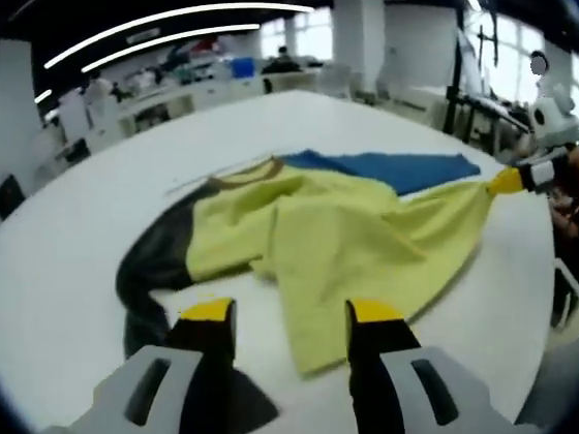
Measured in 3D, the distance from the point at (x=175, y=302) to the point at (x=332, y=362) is 15.7 cm.
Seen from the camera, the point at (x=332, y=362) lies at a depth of 14.2 cm.
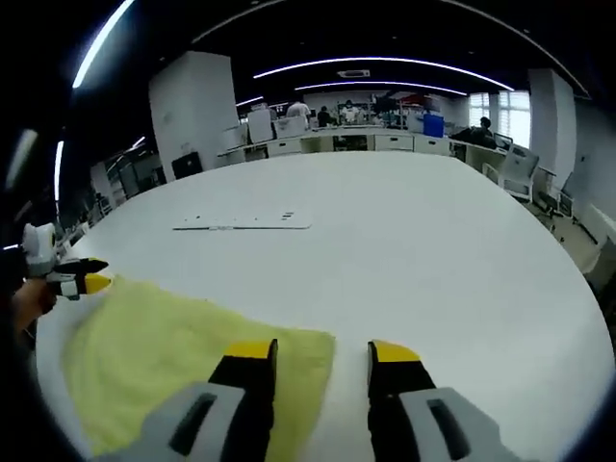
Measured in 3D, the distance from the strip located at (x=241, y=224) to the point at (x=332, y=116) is 592.8 cm.
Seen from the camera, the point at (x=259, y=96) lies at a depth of 451.3 cm.
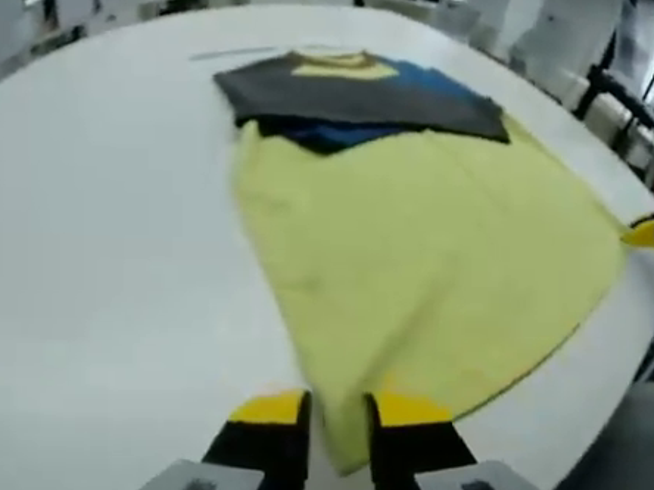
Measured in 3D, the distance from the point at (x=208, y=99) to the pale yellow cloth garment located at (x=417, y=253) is 24.6 cm.
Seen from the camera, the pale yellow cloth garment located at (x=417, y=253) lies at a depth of 17.1 cm.
